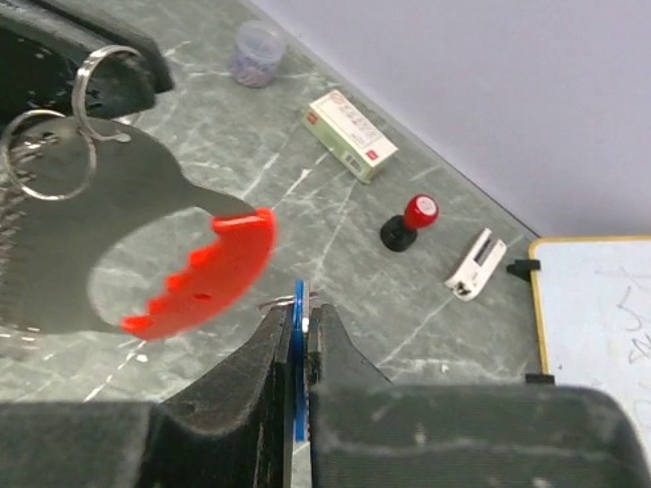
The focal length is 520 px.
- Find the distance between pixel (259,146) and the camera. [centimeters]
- Approximately 61.5 centimeters.
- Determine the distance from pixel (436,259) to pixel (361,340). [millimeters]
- Approximately 157 millimeters.
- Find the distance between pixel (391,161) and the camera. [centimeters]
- Approximately 68.6 centimeters.
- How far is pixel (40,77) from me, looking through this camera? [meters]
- Approximately 0.124 meters.
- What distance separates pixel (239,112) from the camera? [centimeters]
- Approximately 62.8 centimeters.
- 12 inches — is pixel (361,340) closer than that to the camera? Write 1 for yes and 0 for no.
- 0
